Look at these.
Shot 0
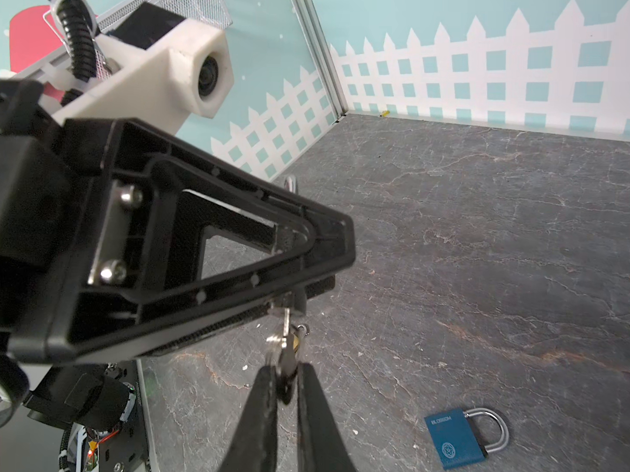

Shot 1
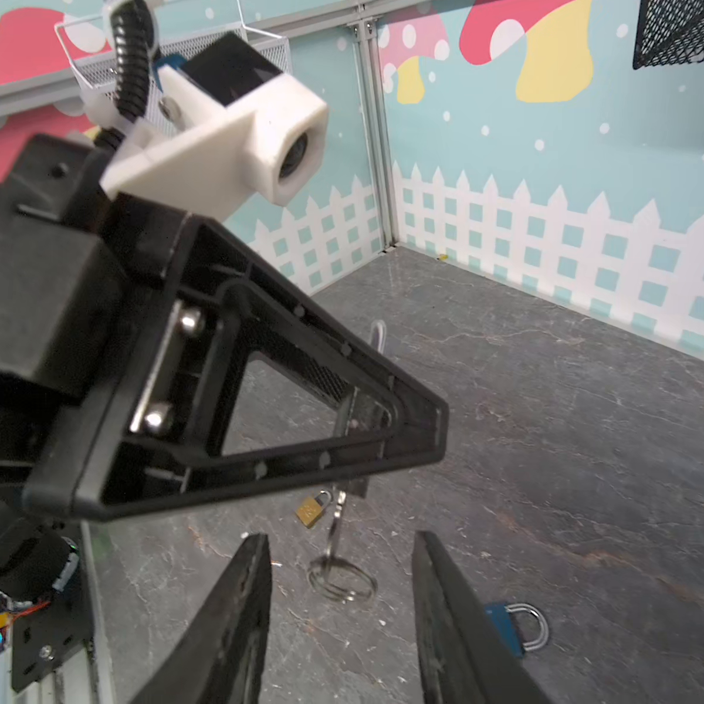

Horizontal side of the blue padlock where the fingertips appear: left
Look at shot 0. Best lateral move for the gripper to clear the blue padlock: left.
